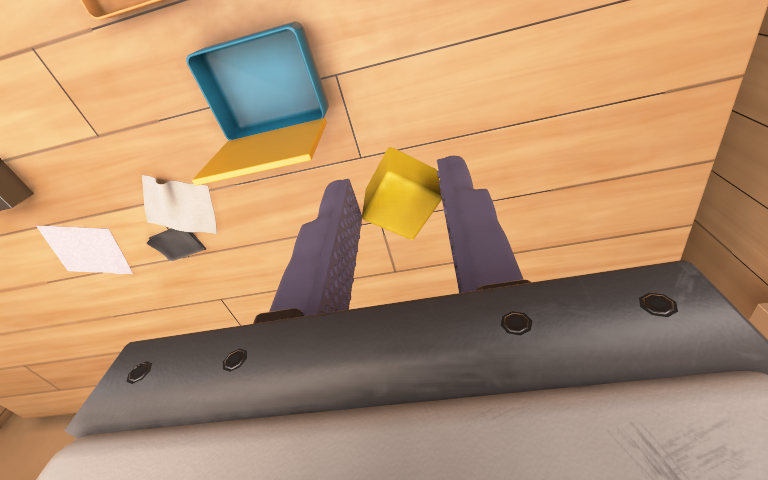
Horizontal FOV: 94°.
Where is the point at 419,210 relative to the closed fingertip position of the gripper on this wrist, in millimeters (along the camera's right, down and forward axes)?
(9, 9, -1)

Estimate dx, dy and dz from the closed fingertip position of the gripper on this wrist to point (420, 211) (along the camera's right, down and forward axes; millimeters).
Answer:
(10, 9, -1)

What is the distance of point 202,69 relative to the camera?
45.2 centimetres

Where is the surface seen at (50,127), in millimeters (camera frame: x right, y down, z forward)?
(-487, -164, 527)

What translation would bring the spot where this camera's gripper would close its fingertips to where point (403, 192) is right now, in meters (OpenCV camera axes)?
(0.002, 0.002, -0.006)

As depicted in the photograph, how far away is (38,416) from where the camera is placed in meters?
1.10

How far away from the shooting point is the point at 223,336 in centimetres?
7.3

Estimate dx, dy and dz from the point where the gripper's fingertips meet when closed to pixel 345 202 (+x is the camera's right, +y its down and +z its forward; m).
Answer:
(-0.020, 0.007, -0.016)

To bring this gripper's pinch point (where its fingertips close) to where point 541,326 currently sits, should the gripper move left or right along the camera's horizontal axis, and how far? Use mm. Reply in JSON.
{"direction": "right", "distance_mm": 19}

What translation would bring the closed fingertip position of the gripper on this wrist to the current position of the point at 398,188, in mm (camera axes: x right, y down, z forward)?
(0, 1, -7)

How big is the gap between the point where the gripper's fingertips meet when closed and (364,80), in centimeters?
37.7

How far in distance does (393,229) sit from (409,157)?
0.03 meters

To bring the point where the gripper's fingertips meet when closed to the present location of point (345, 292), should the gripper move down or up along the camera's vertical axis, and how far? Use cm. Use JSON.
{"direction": "down", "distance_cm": 3.8}

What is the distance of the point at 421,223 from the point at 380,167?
0.099ft

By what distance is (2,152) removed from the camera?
21.82 inches

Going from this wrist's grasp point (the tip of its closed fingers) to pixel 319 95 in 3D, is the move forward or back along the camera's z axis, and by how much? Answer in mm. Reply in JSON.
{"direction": "forward", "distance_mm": 300}

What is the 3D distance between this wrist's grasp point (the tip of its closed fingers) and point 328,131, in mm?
402

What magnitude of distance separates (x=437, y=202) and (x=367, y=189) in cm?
3.6

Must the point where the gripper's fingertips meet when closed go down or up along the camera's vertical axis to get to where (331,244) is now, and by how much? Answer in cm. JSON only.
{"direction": "down", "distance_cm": 2.3}

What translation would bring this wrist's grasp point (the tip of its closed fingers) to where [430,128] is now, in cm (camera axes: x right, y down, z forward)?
(6.0, -13.7, 36.2)
